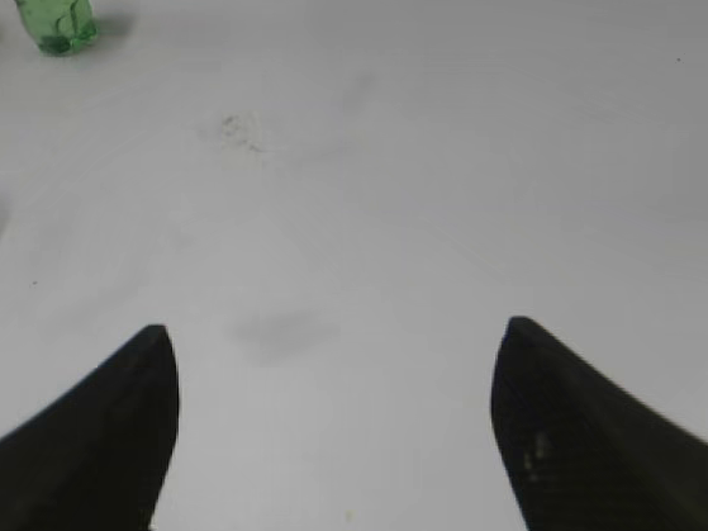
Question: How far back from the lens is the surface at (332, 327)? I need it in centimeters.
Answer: Approximately 37.2 centimeters

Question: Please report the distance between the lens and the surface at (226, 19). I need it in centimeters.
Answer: Approximately 56.1 centimeters

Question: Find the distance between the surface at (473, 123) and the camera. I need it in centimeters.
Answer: Approximately 45.8 centimeters

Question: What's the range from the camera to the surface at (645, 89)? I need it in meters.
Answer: Approximately 0.461 meters

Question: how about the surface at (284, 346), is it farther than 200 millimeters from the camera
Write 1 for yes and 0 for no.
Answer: 1

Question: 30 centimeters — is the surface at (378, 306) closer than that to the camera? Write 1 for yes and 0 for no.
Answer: 0

